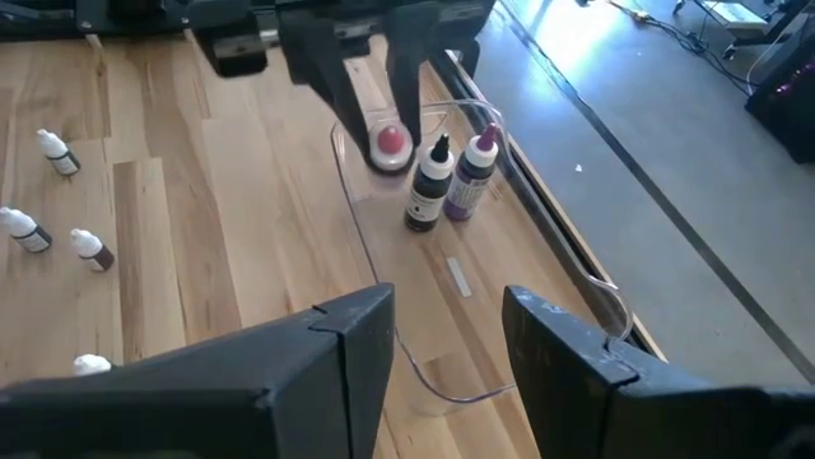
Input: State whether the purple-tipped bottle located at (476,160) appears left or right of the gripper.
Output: right
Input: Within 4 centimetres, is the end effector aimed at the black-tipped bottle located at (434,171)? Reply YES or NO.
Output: YES
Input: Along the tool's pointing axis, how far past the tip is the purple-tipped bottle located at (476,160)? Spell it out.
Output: twenty-eight centimetres
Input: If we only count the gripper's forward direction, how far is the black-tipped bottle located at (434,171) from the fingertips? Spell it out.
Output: twenty-six centimetres
